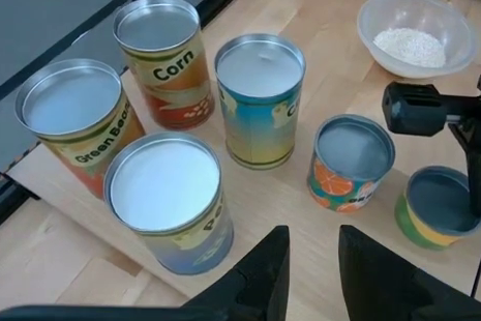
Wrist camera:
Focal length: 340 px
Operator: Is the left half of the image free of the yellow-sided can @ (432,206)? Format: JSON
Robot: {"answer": "yes"}
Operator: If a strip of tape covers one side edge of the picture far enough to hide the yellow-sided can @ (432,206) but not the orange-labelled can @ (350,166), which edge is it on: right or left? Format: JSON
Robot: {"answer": "right"}
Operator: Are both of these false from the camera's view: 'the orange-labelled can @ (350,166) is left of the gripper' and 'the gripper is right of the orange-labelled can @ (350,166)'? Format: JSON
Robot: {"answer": "yes"}
